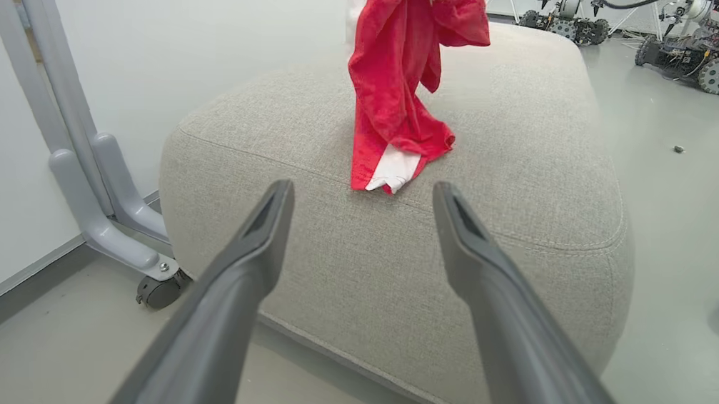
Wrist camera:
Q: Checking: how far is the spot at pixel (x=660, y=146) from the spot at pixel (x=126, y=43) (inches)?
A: Approximately 65.2 inches.
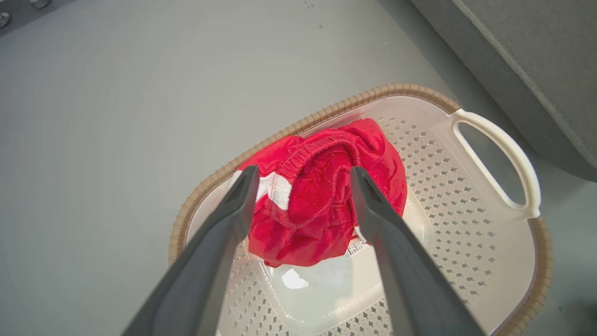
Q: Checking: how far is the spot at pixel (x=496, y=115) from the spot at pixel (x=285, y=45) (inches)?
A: Approximately 15.3 inches.
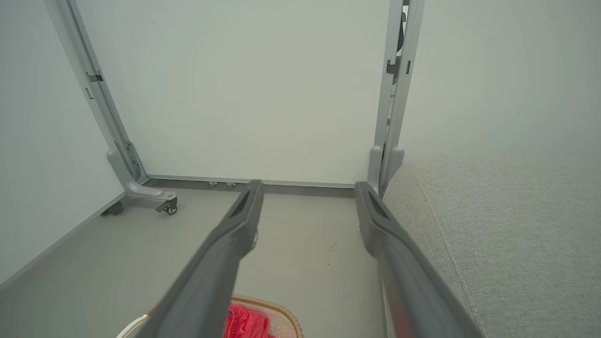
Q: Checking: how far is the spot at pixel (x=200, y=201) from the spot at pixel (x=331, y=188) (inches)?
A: Approximately 21.5 inches.
